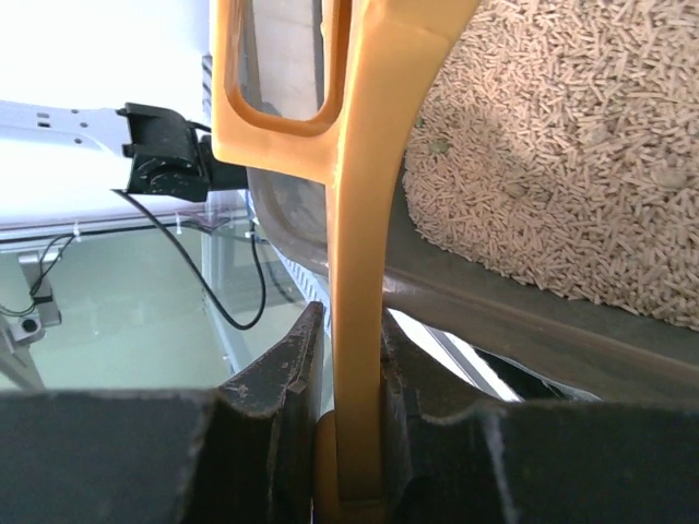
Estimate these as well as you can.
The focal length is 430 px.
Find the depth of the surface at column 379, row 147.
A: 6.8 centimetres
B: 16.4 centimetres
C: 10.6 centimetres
A
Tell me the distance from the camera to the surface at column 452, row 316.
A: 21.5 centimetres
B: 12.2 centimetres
B
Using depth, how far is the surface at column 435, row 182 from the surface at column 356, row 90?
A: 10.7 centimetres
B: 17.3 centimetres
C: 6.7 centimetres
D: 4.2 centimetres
B
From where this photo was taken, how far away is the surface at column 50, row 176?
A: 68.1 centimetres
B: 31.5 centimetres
A
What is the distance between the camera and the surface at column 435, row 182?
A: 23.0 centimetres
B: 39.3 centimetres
A
